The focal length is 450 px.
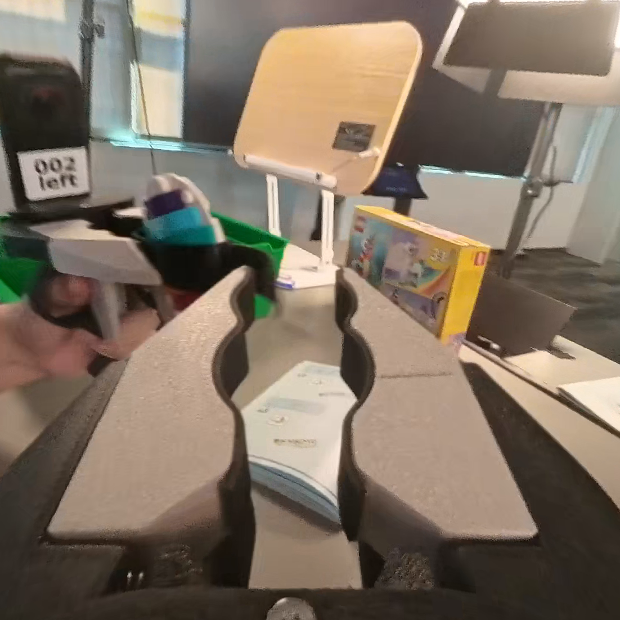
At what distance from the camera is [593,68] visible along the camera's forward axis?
1.583 ft

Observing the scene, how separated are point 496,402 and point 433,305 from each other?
1.418 feet

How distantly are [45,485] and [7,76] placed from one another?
0.255m

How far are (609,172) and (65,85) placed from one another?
5746mm

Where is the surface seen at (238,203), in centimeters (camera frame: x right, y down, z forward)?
(-50.1, -74.3, 317.9)

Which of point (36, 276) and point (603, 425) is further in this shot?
point (603, 425)

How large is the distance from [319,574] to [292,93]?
0.701m

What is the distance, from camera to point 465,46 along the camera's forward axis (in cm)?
54.6

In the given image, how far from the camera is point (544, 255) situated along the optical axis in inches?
193.76

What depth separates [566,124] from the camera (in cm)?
458.1

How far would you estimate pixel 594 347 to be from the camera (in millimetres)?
2702

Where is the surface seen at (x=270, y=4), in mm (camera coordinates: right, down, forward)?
(-128, -995, 1484)

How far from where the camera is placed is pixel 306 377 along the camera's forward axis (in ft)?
1.468

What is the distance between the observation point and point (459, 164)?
6.864 ft

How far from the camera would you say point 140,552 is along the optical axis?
6.2 cm
